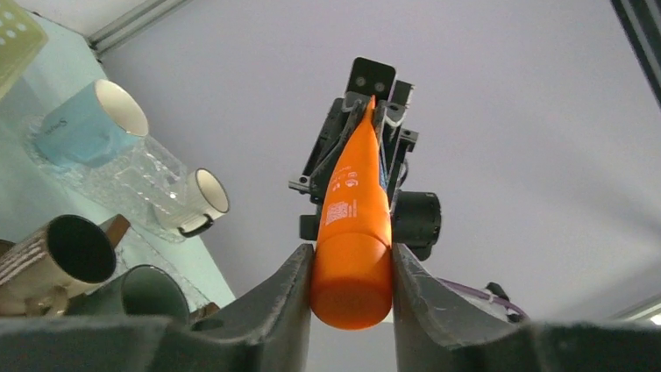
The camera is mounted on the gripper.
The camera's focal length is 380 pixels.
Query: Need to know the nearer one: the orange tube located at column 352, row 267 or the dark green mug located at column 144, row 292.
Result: It's the orange tube.
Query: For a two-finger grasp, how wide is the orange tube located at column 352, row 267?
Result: 2.7 cm or so.
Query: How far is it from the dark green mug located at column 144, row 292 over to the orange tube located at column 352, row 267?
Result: About 36.5 cm, straight-line.
